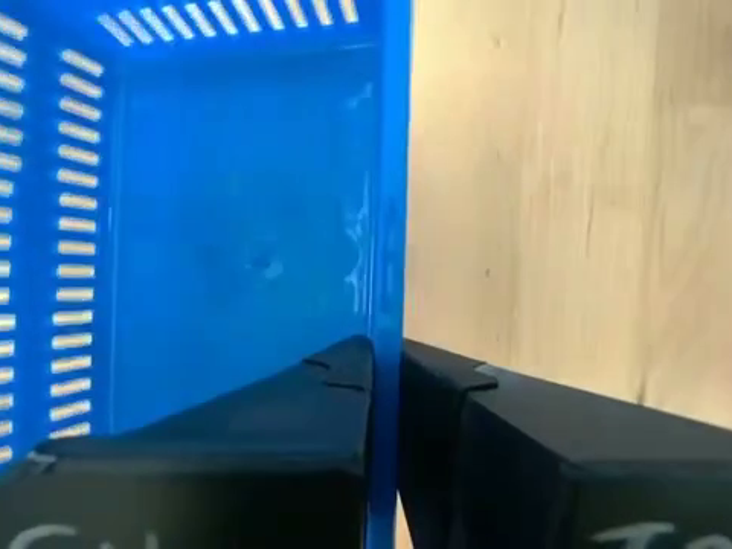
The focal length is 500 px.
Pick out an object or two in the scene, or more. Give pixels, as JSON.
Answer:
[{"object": "blue basket", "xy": [383, 290]}]

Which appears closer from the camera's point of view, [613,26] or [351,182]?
[351,182]

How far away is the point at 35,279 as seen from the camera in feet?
0.465

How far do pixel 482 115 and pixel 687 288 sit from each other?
0.348ft

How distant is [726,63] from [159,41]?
0.215m

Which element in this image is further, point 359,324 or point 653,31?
point 653,31

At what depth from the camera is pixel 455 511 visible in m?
0.063

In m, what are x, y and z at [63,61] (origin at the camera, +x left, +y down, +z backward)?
(0.096, -0.068, -0.149)

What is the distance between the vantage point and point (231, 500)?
0.034 metres

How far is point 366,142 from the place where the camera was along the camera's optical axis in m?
0.159

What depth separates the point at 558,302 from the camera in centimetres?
20.4

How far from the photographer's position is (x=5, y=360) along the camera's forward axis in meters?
0.133

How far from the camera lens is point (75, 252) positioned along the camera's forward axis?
15.4cm

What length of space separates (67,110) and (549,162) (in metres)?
0.179

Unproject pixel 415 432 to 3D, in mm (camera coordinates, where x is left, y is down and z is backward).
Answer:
(-8, 25, -78)

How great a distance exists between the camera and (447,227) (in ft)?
0.682

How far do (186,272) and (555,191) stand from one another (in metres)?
0.148

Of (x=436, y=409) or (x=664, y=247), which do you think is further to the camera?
(x=664, y=247)
